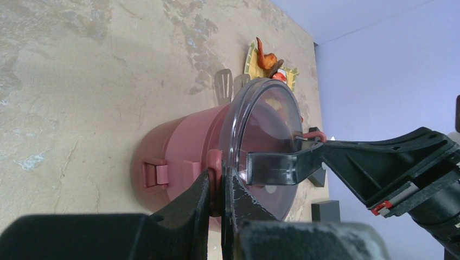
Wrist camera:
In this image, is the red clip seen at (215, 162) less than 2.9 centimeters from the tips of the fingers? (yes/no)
Yes.
